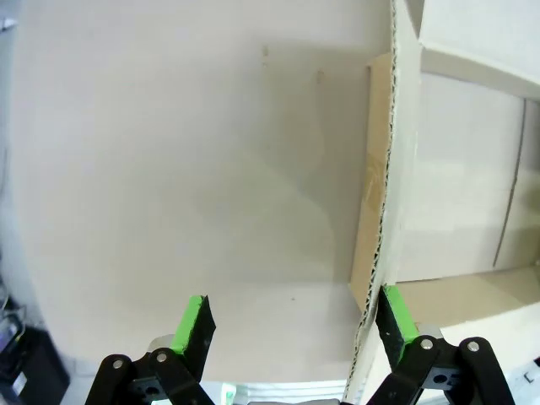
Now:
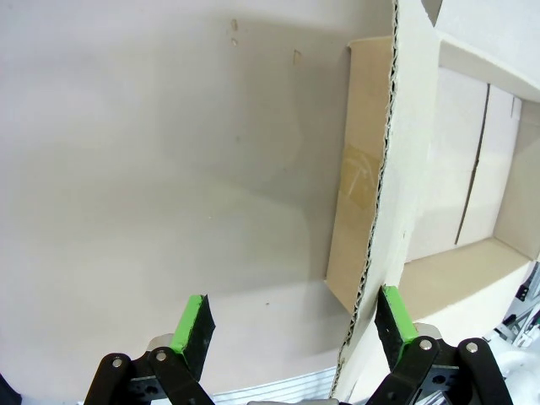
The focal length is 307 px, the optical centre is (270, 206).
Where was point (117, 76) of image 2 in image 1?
[172, 91]
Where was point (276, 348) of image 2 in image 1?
[300, 347]
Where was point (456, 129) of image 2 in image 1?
[490, 145]
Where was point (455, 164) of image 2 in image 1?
[489, 181]
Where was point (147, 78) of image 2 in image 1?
[195, 94]
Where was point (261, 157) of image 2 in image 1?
[289, 162]
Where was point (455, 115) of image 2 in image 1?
[487, 130]
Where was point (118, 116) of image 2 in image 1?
[172, 122]
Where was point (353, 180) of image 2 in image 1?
[371, 187]
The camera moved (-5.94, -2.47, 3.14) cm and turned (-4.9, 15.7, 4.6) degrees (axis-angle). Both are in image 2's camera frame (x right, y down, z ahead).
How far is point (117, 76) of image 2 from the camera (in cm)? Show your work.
Match in image 1: (172, 91)
Lens distortion: too large to triangulate
Depth ~ 19.4 cm
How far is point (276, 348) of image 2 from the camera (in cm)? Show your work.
Match in image 1: (300, 347)
Lens distortion: too large to triangulate
Depth ~ 35.6 cm
